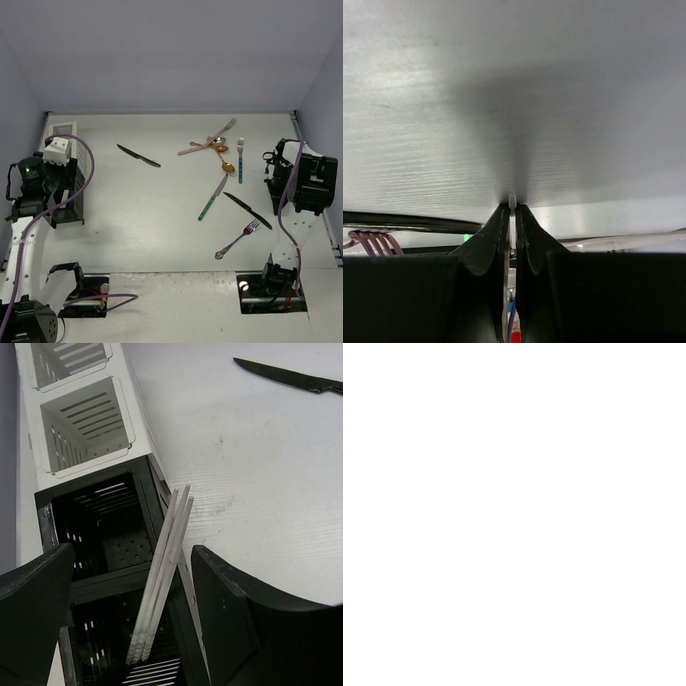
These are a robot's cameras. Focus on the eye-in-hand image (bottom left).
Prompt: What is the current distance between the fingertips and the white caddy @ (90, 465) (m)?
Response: 0.114 m.

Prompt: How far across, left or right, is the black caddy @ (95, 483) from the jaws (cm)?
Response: Left 3.4 cm.

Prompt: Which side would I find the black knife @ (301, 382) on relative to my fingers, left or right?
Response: Right.

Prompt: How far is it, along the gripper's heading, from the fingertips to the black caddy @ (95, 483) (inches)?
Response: 3.5 in.

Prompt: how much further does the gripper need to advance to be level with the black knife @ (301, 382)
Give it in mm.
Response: 267 mm.

